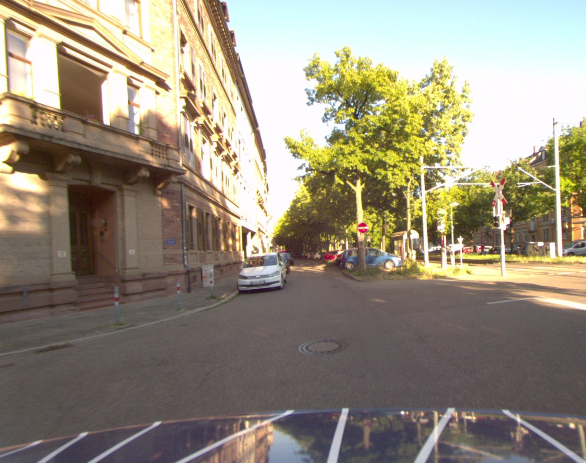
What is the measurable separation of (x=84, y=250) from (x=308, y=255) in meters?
52.3

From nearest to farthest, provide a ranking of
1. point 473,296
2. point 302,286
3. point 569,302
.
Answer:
point 569,302 → point 473,296 → point 302,286

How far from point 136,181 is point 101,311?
4.33 meters

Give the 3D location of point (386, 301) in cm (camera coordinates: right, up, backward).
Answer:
(282, -209, -888)

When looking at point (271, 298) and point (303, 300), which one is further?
point (271, 298)

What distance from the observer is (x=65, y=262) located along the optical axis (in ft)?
33.6

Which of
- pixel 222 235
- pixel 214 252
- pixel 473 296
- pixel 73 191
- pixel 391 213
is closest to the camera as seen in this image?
pixel 473 296

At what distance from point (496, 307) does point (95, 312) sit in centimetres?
1171

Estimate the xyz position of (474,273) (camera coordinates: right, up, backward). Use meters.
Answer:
(10.04, -2.28, -15.60)

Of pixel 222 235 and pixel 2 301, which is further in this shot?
pixel 222 235

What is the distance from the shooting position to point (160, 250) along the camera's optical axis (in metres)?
12.9

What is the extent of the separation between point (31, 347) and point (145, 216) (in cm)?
596

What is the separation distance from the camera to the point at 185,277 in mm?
14066

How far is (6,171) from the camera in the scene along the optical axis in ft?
30.8

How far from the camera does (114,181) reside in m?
11.7

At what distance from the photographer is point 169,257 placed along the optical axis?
1327cm

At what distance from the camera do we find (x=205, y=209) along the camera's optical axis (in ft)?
57.2

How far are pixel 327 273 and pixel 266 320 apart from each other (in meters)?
15.3

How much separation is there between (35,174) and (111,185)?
1.91m

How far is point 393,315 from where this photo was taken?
22.8 feet

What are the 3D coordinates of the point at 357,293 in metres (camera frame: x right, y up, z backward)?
(2.33, -2.21, -10.64)

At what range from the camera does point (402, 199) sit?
2646 centimetres

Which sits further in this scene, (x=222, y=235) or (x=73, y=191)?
(x=222, y=235)
